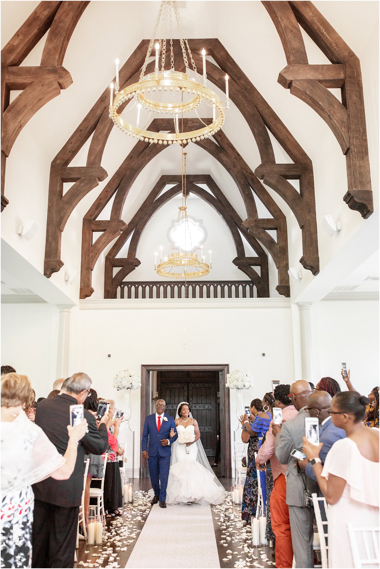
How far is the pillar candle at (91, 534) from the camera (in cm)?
513.3
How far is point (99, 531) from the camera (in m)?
5.145
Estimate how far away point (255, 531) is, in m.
5.133
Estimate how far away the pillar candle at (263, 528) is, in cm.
517.2
